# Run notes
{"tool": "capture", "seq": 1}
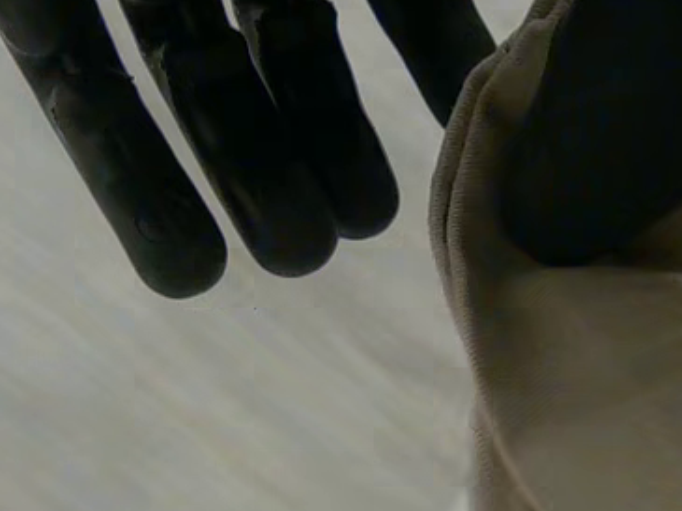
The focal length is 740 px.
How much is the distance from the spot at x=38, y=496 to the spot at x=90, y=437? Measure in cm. 4.7 centimeters
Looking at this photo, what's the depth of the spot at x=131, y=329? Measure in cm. 49.9 centimeters
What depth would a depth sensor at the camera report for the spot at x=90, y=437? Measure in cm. 47.6 centimeters
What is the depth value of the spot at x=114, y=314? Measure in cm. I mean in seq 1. 49.8 centimeters
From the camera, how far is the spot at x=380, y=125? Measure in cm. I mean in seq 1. 58.1 centimeters
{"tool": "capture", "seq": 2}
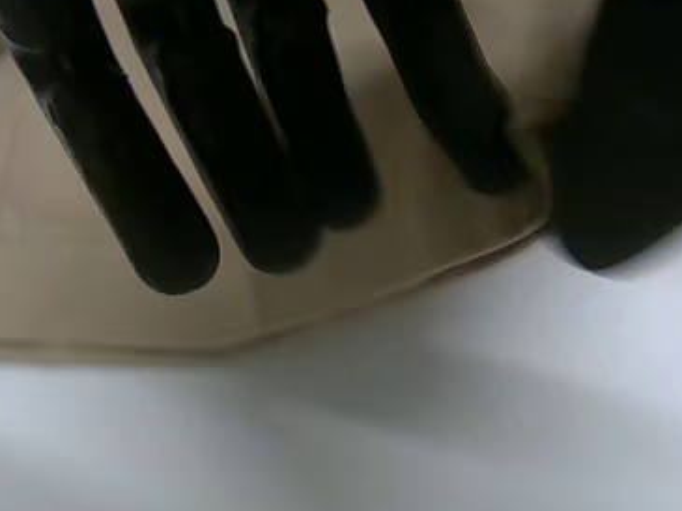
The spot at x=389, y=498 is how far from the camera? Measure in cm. 18.8 centimeters
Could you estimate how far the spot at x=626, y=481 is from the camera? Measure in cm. 17.8 centimeters
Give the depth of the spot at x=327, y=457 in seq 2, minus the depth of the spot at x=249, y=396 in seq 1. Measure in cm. -31.0 centimeters
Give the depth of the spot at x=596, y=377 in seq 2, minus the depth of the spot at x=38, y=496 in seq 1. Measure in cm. -26.9 centimeters
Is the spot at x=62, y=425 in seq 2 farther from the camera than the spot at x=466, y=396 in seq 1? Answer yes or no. no
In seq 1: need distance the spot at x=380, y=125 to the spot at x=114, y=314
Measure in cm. 24.6 centimeters
